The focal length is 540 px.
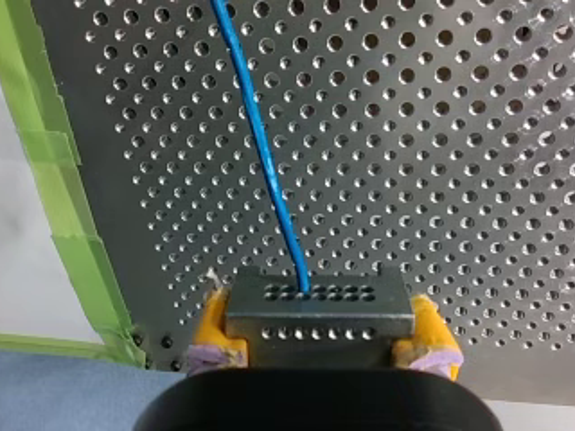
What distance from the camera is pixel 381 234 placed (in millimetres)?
371

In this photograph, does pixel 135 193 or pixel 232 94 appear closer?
pixel 232 94

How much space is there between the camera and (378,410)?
7.4 cm

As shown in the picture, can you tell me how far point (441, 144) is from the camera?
0.33m

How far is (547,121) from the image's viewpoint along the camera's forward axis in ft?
0.99

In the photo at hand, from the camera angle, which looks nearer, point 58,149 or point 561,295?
point 561,295

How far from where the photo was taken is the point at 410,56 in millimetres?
301

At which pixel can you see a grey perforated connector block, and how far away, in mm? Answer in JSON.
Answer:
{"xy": [317, 315], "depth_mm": 114}

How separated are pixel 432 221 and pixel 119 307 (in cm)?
27.9

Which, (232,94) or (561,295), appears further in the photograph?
(561,295)

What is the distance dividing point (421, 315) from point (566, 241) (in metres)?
0.27

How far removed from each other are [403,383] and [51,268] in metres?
0.45

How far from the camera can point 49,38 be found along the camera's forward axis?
1.132 ft

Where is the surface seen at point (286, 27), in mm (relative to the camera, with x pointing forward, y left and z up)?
(308, 0, 105)

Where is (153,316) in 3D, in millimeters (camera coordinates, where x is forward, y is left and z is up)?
(472, 115, -88)

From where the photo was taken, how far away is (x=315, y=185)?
14.24 inches

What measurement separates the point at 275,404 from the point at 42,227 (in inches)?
16.26

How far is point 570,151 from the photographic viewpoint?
0.31 m

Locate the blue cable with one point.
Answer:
[266, 162]
